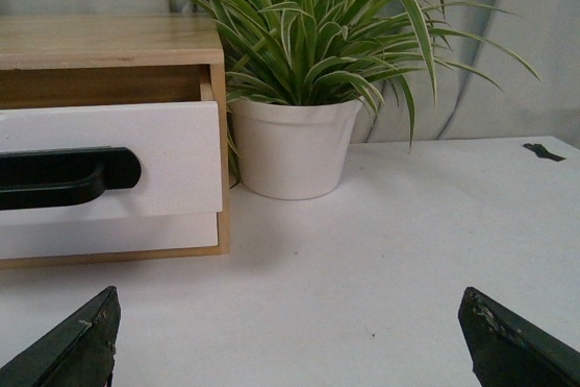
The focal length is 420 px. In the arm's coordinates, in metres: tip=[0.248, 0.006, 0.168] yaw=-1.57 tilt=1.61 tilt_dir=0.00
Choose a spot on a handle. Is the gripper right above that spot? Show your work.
Handle: at (18, 180)
Spot straight below the gripper: below the picture
Gap right in the picture ≈ -0.153 m
Gap up in the picture ≈ 0.158 m
Picture right, in the arm's axes = (cos(yaw), sin(yaw)) = (cos(-1.57), sin(-1.57)) = (0.001, -1.000)
Picture up, in the arm's axes = (-sin(yaw), cos(yaw)) = (1.000, 0.001)
Move = gap right × picture right + gap up × picture up = -0.153 × (0.001, -1.000) + 0.158 × (1.000, 0.001) = (0.158, 0.153) m
Goal = tip + move = (0.248, 0.006) + (0.158, 0.153) = (0.406, 0.159) m
Distance to move = √(0.158² + 0.153²) = 0.220 m
Lined up (within 0.02 m)? 0.220 ≥ 0.02, so no
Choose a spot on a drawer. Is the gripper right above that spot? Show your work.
Drawer: at (162, 156)
Spot straight below the gripper: below the picture
Gap right in the picture ≈ -0.064 m
Gap up in the picture ≈ 0.176 m
Picture right, in the arm's axes = (cos(yaw), sin(yaw)) = (cos(-1.57), sin(-1.57)) = (0.001, -1.000)
Picture up, in the arm's axes = (-sin(yaw), cos(yaw)) = (1.000, 0.001)
Move = gap right × picture right + gap up × picture up = -0.064 × (0.001, -1.000) + 0.176 × (1.000, 0.001) = (0.176, 0.064) m
Goal = tip + move = (0.248, 0.006) + (0.176, 0.064) = (0.424, 0.070) m
Distance to move = √(0.176² + 0.064²) = 0.187 m
Lined up (within 0.02 m)? 0.187 ≥ 0.02, so no
